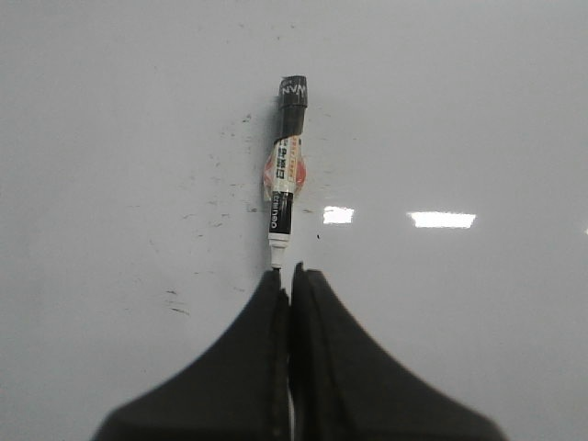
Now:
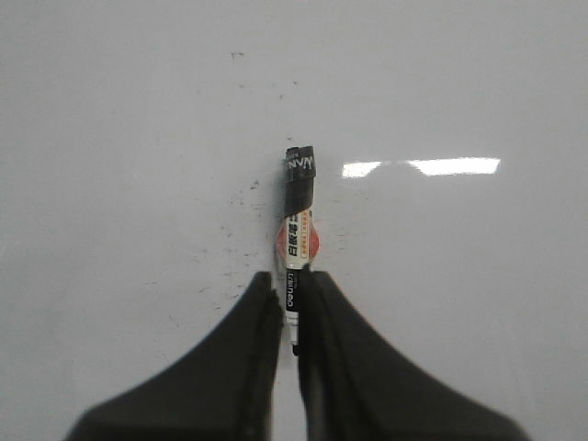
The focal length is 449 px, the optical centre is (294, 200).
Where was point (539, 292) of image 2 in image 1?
[515, 238]
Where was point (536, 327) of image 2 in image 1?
[511, 272]
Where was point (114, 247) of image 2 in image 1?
[101, 169]
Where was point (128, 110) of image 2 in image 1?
[130, 39]
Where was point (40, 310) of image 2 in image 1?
[18, 228]
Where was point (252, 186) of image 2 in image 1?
[244, 120]
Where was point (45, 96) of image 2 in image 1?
[52, 19]
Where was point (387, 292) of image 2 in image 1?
[368, 230]
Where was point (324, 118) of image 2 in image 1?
[318, 61]
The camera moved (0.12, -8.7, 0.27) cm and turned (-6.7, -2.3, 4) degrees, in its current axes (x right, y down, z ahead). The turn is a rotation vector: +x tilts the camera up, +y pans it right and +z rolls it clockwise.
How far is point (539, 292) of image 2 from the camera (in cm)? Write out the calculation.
Same point in image 1: (515, 238)
Lens distortion: small
Without the rotation = (515, 238) rotated by (6.7, 2.3, -4) degrees = (538, 169)
Shift in y = 169 - 292 = -123 px
Pixels from centre = 169 - 200 = -31 px
Depth = (focal length * move down - pixels from centre * move ahead) / shift = (449 * (-8.7) - (-31) * 0.27) / (-123) = (-3906.3 - (-8.37)) / (-123) = -3897.93 / (-123) = 31.7 cm
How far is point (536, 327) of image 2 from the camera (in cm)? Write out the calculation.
Same point in image 1: (511, 272)
Lens distortion: small
Without the rotation = (511, 272) rotated by (6.7, 2.3, -4) degrees = (534, 204)
Shift in y = 204 - 327 = -123 px
Pixels from centre = 204 - 200 = 4 px
Depth = (focal length * move down - pixels from centre * move ahead) / shift = (449 * (-8.7) - 4 * 0.27) / (-123) = (-3906.3 - 1.08) / (-123) = -3907.38 / (-123) = 31.8 cm
